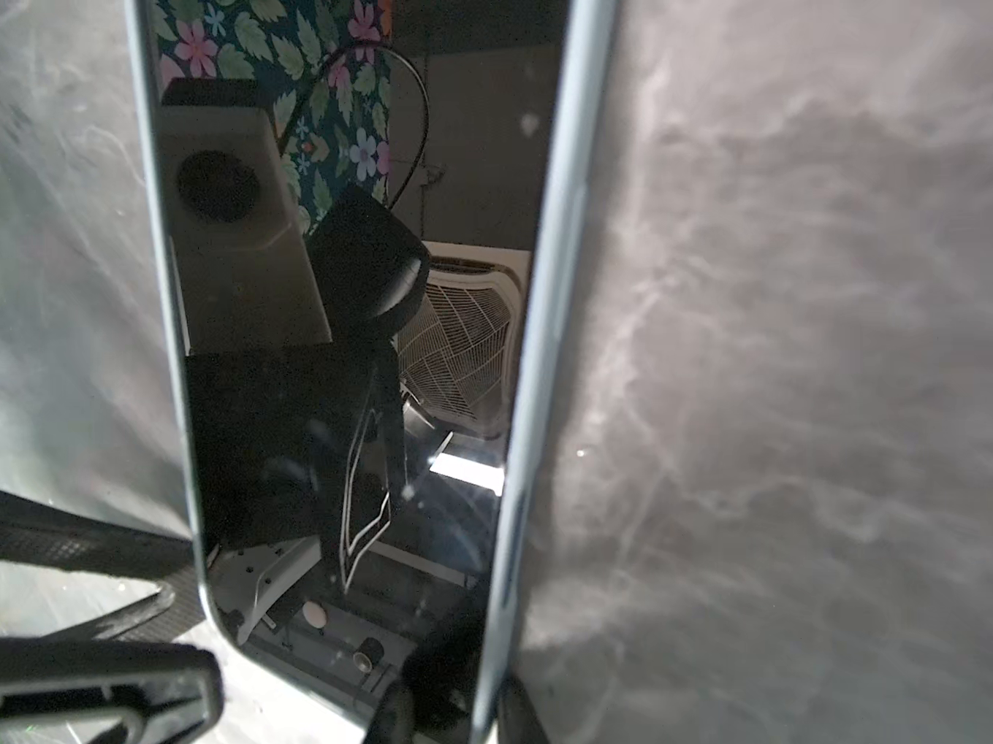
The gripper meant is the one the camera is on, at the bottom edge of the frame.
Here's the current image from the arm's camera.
Question: How far ahead of your fingertips is the phone, counting only the way the gripper faces?
Answer: Around 2.2cm forward.

Question: wrist cam says up or down from the tool axis for the phone?
Answer: Direction: up.

Question: What's the lateral misalignment of the phone relative to the jaws?
Answer: Close to 1.3cm to the left.

